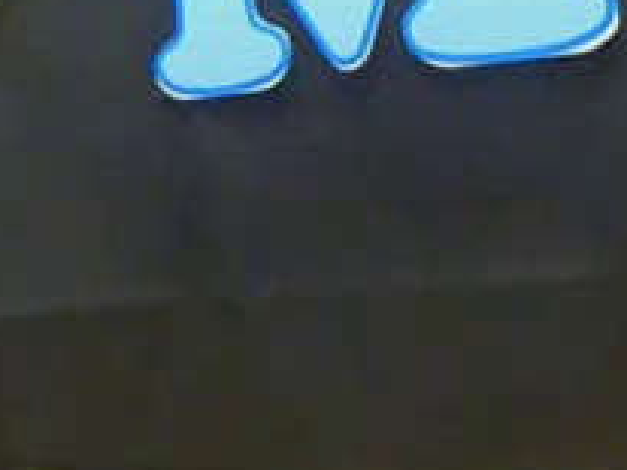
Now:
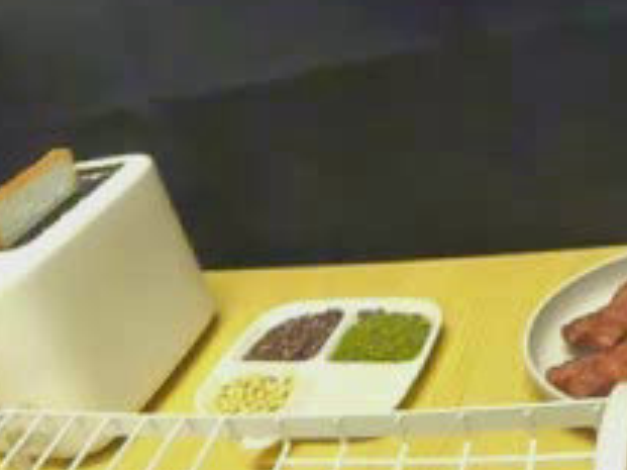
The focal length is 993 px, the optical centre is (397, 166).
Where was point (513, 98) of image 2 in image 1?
[247, 351]
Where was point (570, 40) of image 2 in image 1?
[306, 301]
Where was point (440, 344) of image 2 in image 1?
out of view
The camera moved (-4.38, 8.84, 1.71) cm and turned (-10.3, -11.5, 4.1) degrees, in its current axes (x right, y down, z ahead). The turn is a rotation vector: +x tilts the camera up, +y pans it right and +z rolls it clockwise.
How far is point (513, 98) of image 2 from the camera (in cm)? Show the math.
Same point in image 1: (247, 351)
Lens distortion: too large to triangulate
Depth by eye ≈ 76.1 cm
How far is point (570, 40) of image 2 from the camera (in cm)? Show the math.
Same point in image 1: (306, 301)
Lens distortion: too large to triangulate
Depth by eye ≈ 72.6 cm
